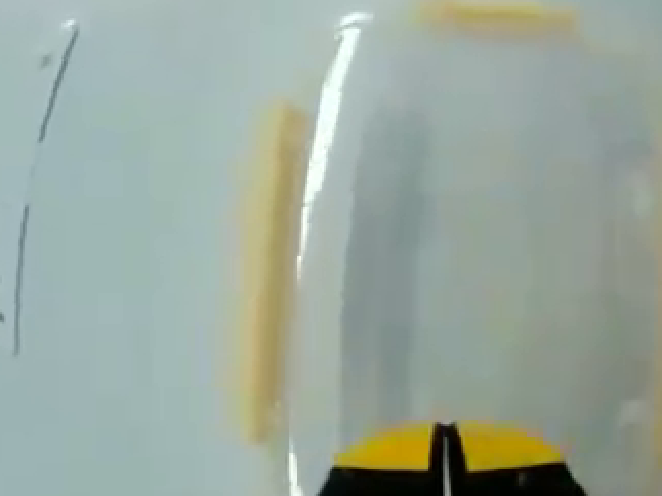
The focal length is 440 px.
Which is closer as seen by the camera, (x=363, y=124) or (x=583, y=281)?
(x=583, y=281)

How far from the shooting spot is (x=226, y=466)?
0.23 metres

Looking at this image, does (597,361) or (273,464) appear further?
(273,464)

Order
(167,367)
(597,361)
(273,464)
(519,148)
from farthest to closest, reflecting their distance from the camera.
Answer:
(167,367) → (273,464) → (519,148) → (597,361)

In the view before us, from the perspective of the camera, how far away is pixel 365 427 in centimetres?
20.8

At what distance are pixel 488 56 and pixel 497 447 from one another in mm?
202

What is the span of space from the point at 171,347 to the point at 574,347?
22.6 cm

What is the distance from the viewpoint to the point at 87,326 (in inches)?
10.77

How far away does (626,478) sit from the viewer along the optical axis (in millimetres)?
163

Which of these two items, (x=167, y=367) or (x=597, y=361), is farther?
(x=167, y=367)

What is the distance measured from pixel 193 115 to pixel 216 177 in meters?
0.05

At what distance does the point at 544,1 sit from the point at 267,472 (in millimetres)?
318

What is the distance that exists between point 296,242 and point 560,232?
135 mm

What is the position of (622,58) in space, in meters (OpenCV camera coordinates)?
(0.158, -0.108, 0.184)

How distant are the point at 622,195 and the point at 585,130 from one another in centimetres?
4.0

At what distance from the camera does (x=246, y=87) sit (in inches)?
9.87

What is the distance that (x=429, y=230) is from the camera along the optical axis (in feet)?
0.68

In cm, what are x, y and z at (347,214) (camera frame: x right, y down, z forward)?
(0.8, -1.7, 22.2)

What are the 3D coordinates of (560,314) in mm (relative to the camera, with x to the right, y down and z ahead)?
(108, 34, 185)

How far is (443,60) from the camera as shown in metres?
0.21

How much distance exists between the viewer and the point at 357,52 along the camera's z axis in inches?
9.10

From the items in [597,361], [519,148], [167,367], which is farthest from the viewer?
[167,367]

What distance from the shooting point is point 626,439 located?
0.546 ft
